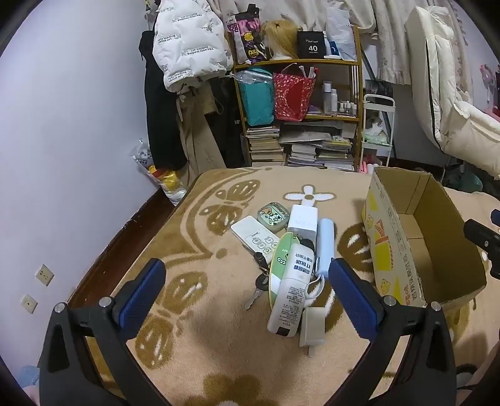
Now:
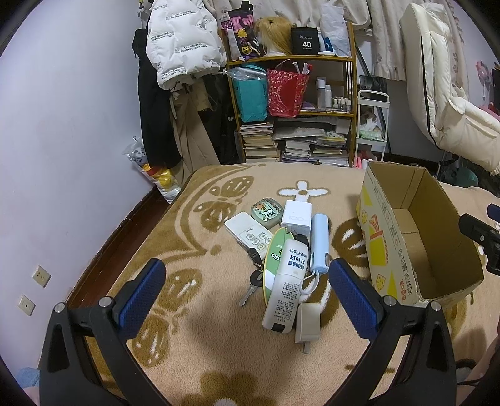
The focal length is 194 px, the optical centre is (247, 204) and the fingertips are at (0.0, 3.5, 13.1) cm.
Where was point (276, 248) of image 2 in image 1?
[282, 252]
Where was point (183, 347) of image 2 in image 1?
[187, 349]
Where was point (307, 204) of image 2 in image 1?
[313, 209]
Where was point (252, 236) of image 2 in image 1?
[259, 240]
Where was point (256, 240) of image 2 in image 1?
[262, 244]
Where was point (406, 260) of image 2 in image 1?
[410, 266]
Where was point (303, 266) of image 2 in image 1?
[309, 270]
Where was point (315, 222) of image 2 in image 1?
[321, 227]
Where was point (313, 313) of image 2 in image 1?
[318, 317]
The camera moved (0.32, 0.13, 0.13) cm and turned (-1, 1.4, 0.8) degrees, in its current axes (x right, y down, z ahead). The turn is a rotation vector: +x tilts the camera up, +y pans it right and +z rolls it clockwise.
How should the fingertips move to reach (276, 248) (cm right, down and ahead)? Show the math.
In image 1: (282, 252)
Lens distortion: small
Corrected for the turn = (282, 252) rotated by (1, -1.4, -0.8) degrees = (278, 248)
Shift in x = 278 - 276 = 2 px, too small to triangulate
Depth by eye ≈ 29.4 cm
Right of the camera ≈ 4.5 cm
Down from the camera ≈ 6.9 cm
From the fingertips = (right, down, depth) - fingertips = (4.5, 6.9, 29.4) - (0.0, 3.5, 13.1) = (4.5, 3.4, 16.3) cm
Between the fingers? no
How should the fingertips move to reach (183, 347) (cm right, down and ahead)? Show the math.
In image 1: (187, 349)
Lens distortion: too large to triangulate
Depth by eye ≈ 20.6 cm
Right of the camera ≈ -9.0 cm
Down from the camera ≈ 20.2 cm
From the fingertips = (right, down, depth) - fingertips = (-9.0, 20.2, 20.6) - (0.0, 3.5, 13.1) = (-9.0, 16.7, 7.5) cm
Between the fingers? no
